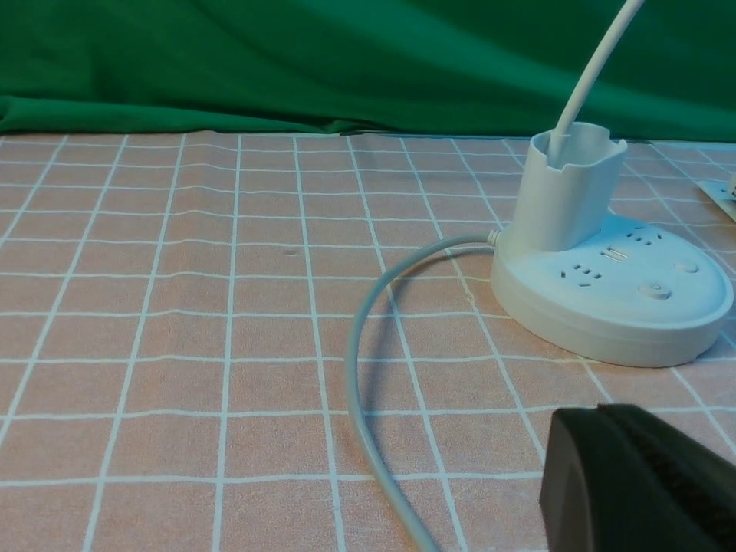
Kindly provide the distance between the surface at <462, 284> and the surface at <655, 349>. Give it in millimeters.
=> They're about 111 mm apart.
Kindly provide the distance between the surface at <209, 340> and the surface at <92, 501>. Give it in millimeters.
=> They're about 108 mm apart.
Kindly provide the distance between the surface at <27, 32> and the surface at <229, 269>. Give it in millimeters.
=> They're about 289 mm apart.
How far does the surface at <229, 269> lie from the point of view of this shot? Give it in millimeters.
=> 412 mm or so.
Give me the depth of the surface at <27, 32>. Give it in millimeters.
=> Close to 535 mm.
The surface at <655, 349> or the surface at <92, 501>, farther from camera?
=> The farther one is the surface at <655, 349>.
How far back from the lens is the surface at <462, 284>? Give it in millimeters.
=> That's 420 mm.
Which of the surface at <209, 340> and the surface at <203, 497> is at the front, depth-wise?
=> The surface at <203, 497>.
